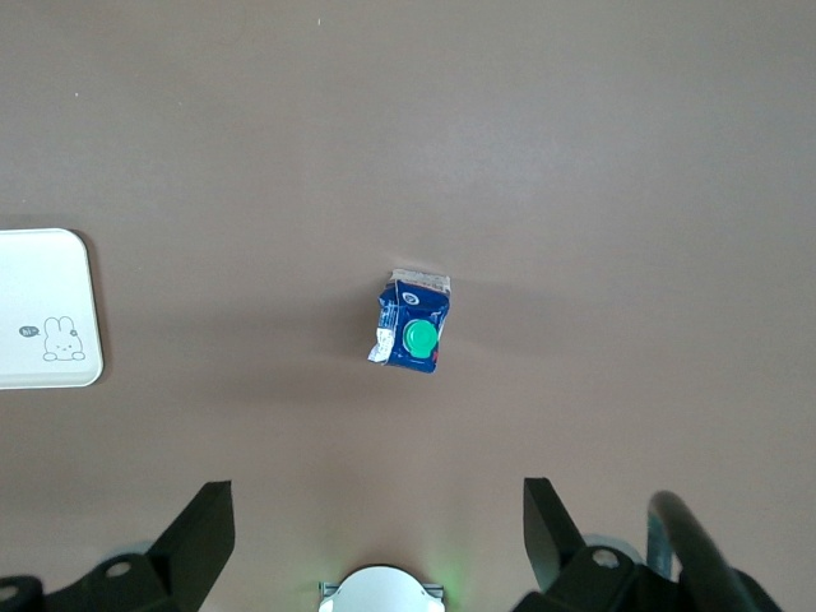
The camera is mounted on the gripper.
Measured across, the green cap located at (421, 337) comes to 3.2 cm.
